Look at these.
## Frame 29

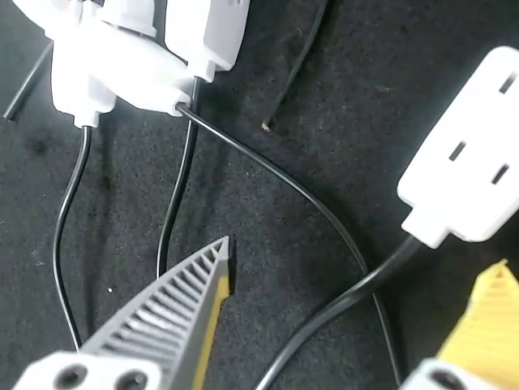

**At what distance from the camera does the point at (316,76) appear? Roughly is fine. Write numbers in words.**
six inches

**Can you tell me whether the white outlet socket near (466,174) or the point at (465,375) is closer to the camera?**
the point at (465,375)

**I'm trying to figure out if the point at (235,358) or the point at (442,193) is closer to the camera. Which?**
the point at (442,193)

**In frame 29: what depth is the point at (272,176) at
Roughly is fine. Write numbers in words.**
six inches

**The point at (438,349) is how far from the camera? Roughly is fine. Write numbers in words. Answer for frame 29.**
five inches

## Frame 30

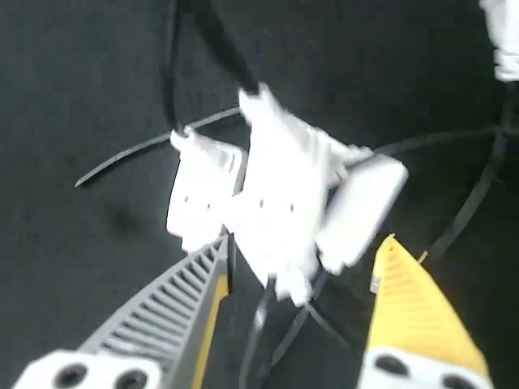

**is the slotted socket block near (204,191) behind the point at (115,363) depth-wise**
yep

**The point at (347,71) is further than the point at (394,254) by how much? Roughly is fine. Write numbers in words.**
three inches

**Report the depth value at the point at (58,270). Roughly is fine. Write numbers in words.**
nine inches

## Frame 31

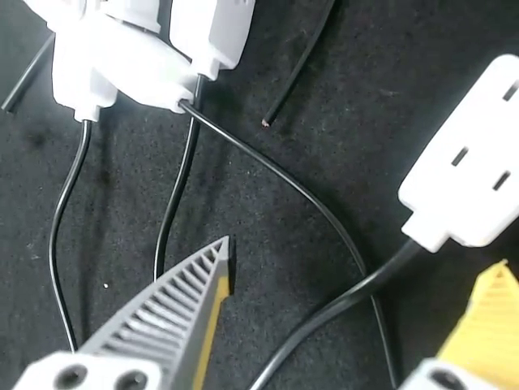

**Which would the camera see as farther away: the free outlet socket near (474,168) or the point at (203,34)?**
the point at (203,34)

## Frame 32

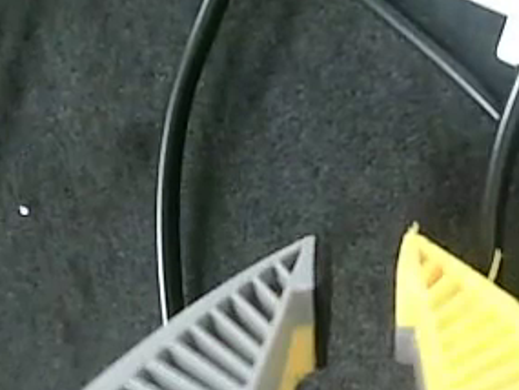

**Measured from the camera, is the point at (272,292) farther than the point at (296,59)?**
nope

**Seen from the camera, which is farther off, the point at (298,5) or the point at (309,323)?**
the point at (298,5)

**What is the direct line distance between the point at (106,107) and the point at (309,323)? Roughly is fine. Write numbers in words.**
three inches

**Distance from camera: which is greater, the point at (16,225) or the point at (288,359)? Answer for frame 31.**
the point at (16,225)

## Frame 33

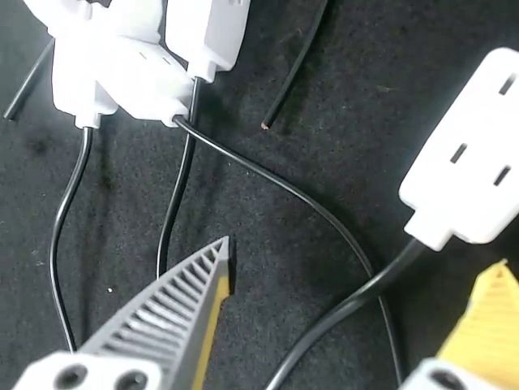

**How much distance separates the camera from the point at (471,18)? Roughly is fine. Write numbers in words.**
five inches

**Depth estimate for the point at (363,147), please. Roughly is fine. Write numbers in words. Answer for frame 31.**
five inches

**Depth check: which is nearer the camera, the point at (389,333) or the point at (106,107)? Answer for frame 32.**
the point at (389,333)

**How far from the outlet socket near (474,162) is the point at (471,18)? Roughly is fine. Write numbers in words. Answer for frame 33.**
two inches

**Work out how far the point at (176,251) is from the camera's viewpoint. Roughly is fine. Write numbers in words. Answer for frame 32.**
seven inches

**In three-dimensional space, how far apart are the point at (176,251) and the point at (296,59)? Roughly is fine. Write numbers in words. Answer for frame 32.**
two inches

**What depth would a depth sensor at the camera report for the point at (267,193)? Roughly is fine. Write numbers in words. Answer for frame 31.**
six inches

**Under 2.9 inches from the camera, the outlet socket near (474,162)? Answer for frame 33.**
nope

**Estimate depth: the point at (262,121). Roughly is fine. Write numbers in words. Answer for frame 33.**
six inches

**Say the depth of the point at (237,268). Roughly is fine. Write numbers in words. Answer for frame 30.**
eight inches

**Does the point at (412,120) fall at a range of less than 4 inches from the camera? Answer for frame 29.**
nope

